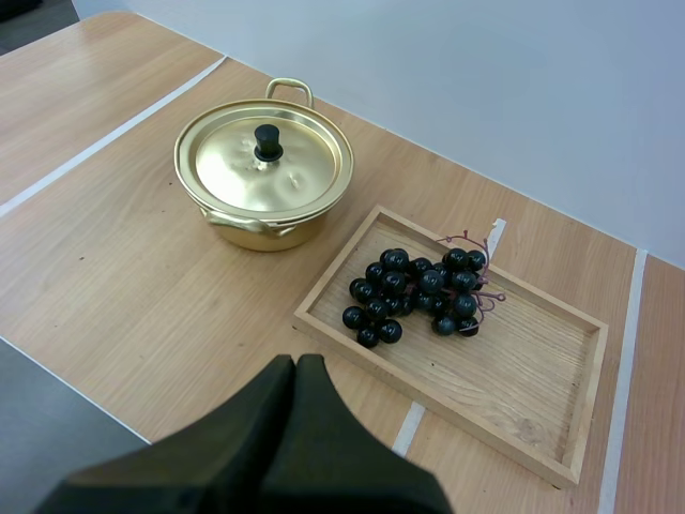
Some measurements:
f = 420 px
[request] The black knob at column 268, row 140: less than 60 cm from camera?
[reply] Yes.
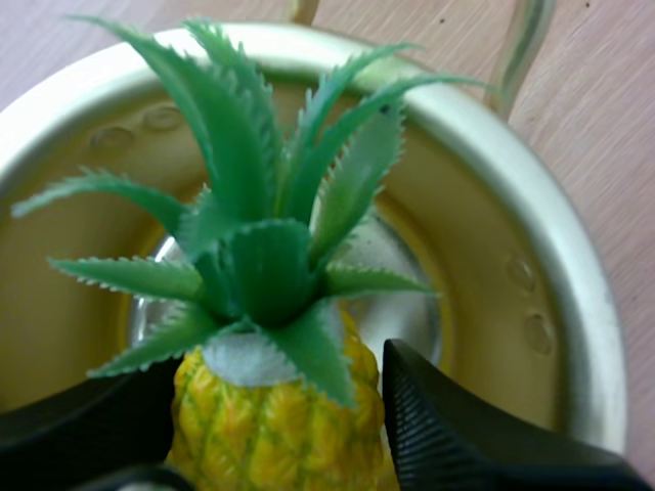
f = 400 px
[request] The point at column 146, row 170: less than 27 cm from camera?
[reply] Yes.
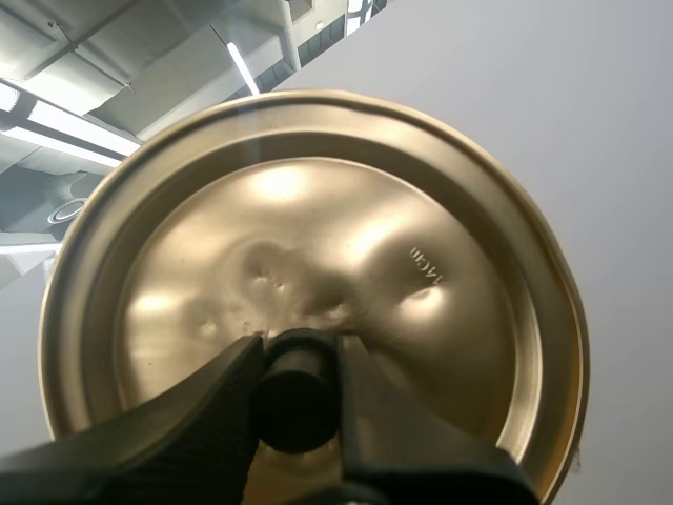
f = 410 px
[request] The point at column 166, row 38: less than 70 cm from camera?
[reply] No.
